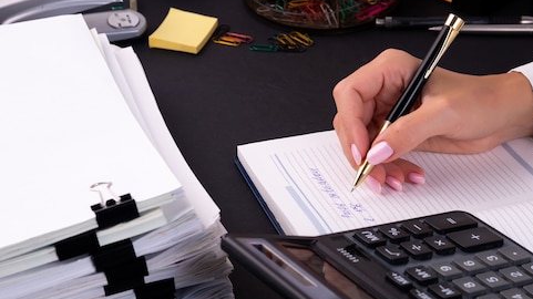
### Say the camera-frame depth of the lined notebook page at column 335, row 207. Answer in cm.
77.7 centimeters

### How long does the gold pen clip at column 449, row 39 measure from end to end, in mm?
44 millimeters

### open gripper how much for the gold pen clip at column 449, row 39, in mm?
5 millimeters

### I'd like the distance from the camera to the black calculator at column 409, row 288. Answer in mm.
668 millimeters

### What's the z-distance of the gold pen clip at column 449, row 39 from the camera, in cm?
81.8 centimeters

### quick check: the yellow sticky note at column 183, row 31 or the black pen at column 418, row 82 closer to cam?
the black pen

